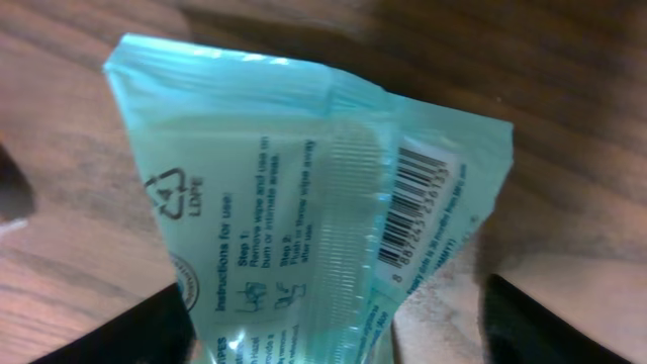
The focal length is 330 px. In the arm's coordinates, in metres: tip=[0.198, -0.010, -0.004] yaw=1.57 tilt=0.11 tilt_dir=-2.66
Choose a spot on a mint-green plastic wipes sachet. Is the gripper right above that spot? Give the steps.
Mint-green plastic wipes sachet: pixel (321, 180)
Spot straight below the gripper: (324, 275)
Gap right in the image ≈ 0.001 m
Gap up in the image ≈ 0.044 m
Image right, in the arm's axes = (cos(yaw), sin(yaw)) = (cos(1.57), sin(1.57)) = (0.001, 1.000)
Image up, in the arm's axes = (-sin(yaw), cos(yaw)) = (-1.000, 0.001)
Move = gap right × image right + gap up × image up = 0.001 × (0.001, 1.000) + 0.044 × (-1.000, 0.001) = (-0.044, 0.001) m
Goal = tip + move = (0.198, -0.010) + (-0.044, 0.001) = (0.154, -0.009) m
Length of the move = √((-0.044)² + 0.001²) = 0.044 m
Lined up (within 0.02 m)? 0.044 ≥ 0.02, so no
